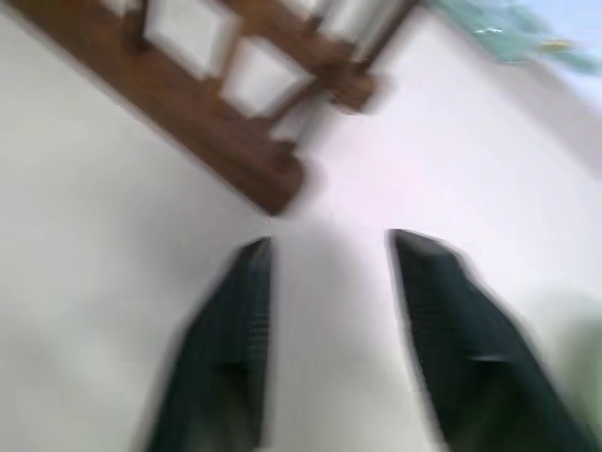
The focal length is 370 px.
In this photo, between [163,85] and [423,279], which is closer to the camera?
[423,279]

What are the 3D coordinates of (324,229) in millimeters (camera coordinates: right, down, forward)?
(13, 2, 167)

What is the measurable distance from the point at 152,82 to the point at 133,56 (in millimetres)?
14

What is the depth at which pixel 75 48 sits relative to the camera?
159 mm

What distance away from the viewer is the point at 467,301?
0.224 ft

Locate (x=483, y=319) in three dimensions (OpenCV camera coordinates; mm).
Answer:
(33, 17, 66)

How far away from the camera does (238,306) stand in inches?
2.73

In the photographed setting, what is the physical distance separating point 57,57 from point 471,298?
19.3cm

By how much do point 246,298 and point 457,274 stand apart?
0.137 feet

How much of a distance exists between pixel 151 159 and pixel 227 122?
0.036 meters

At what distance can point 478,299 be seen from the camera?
0.226ft

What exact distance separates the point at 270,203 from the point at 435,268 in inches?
3.82

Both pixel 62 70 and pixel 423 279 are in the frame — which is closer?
pixel 423 279

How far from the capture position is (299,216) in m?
0.170

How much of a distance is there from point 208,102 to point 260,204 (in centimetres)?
4.9

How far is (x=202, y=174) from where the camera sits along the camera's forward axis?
0.546 ft

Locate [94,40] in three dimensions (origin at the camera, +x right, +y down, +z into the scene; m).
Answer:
(-0.085, -0.079, 0.155)

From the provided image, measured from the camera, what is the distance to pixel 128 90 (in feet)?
0.523

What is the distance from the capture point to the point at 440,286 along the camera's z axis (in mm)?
71

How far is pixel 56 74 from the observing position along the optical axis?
0.162 m
